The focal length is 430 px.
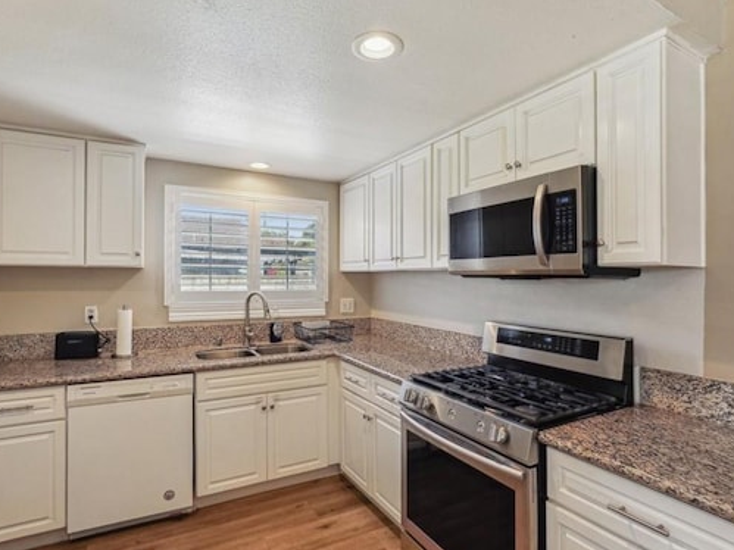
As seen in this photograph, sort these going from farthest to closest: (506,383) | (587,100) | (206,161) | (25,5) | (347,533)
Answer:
1. (206,161)
2. (347,533)
3. (506,383)
4. (587,100)
5. (25,5)

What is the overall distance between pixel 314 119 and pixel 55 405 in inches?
78.2

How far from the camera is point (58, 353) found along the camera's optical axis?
2.70 m

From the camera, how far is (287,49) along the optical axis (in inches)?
61.8

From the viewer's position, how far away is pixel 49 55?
1655mm

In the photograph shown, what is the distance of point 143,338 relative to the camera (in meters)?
3.06

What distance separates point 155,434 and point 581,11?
9.20 feet

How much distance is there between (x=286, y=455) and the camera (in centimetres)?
287

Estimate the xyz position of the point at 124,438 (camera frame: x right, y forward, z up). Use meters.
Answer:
(-1.32, 2.43, -0.89)

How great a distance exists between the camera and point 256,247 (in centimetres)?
347

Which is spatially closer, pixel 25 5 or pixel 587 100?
pixel 25 5

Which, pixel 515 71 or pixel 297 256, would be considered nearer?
pixel 515 71

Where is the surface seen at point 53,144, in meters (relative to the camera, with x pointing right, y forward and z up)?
(-1.82, 2.56, 0.76)

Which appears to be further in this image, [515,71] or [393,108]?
[393,108]

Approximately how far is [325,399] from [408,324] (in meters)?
0.82

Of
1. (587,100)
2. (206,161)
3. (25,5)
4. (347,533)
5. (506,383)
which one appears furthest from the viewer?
(206,161)

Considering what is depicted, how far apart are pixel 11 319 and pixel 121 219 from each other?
880 mm

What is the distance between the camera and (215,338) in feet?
10.8

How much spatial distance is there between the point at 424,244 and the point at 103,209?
1.98 metres

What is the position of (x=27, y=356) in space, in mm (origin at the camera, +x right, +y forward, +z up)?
(-2075, 2730, -496)

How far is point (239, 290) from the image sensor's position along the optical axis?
3397 millimetres

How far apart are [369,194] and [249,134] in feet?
3.38

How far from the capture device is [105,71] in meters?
1.78
